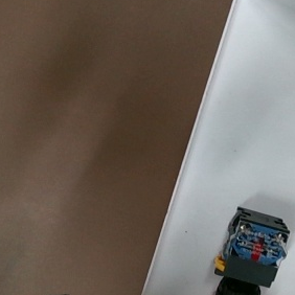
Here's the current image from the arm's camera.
From the viewpoint of this photo, the red button at (248, 269) is 25.0 centimetres away.
Between the surface at (91, 125) and the surface at (178, 186), the one that lies farther from the camera is the surface at (91, 125).
The camera's distance to the surface at (160, 53) comes out to 38.1 centimetres.
The photo places the surface at (63, 263) at a depth of 40.9 centimetres.
The red button at (248, 269) lies at a distance from the surface at (127, 211) of about 16.3 centimetres.
The camera is separated from the surface at (192, 65) by 37.6 centimetres.
Measured in 3D, the distance from the surface at (91, 125) to the surface at (160, 53) is 9.3 centimetres.
